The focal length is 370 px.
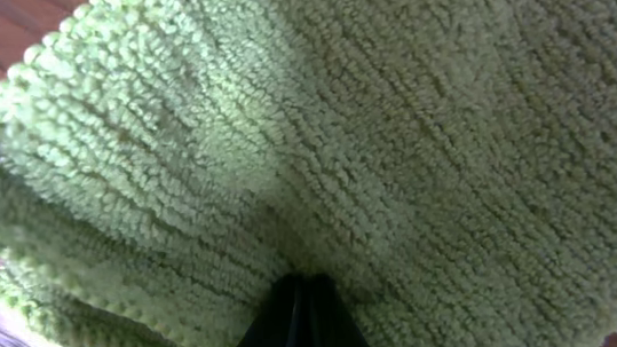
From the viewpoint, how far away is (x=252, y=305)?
0.094m

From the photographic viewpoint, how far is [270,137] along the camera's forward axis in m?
0.086

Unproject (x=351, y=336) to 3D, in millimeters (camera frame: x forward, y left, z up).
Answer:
(63, -7, -27)

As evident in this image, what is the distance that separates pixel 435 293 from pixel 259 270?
4.6cm

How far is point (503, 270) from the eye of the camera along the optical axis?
100 millimetres

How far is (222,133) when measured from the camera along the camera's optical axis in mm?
85

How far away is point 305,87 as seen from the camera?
0.086 metres

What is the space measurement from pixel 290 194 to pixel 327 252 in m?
0.018

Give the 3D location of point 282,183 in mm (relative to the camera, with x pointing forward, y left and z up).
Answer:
(89, 6, -2)

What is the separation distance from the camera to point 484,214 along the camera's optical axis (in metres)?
0.099

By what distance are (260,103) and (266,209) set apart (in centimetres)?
2.5

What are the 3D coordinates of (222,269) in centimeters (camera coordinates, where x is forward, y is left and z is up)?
(9.2, 2.1, -2.4)

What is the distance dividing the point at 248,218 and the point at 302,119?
0.027m

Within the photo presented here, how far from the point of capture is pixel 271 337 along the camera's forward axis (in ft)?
0.206

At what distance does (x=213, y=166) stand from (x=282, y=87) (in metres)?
0.024

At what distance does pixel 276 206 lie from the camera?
0.091 m

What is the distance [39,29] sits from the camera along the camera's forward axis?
0.086 m
